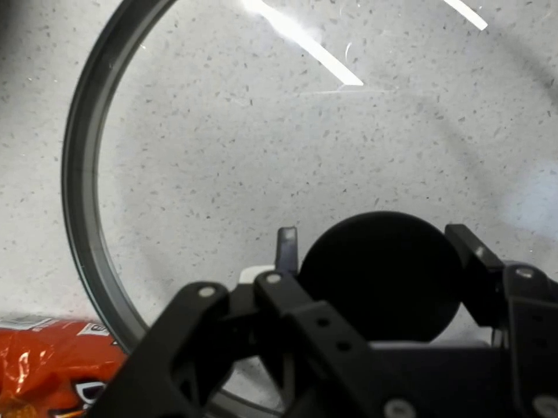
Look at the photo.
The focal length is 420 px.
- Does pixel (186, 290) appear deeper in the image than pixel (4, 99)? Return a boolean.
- False
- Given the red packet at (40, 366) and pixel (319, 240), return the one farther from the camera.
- As for the red packet at (40, 366) and pixel (319, 240), the farther away is the red packet at (40, 366).
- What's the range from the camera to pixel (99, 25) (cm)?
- The distance between the camera and pixel (99, 25) comes out to 24.3 cm.
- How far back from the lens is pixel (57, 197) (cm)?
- Pixel (57, 197) appears at a camera distance of 29.1 cm.
